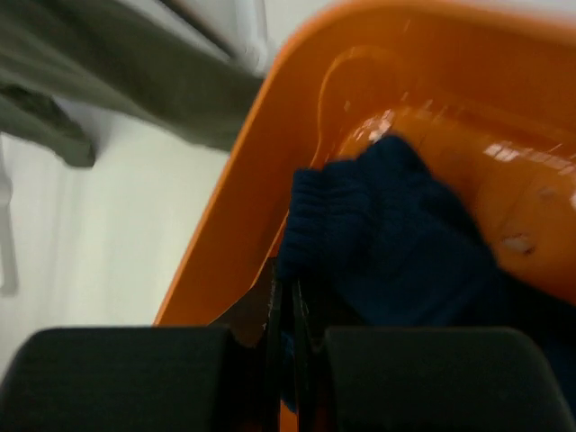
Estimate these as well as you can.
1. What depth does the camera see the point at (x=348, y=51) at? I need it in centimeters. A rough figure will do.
25 centimeters
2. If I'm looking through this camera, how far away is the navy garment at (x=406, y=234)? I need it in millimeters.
182 millimeters
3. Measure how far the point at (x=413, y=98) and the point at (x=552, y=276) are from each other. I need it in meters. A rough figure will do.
0.18 meters
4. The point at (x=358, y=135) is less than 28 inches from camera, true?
yes
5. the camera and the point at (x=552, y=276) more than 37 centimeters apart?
no
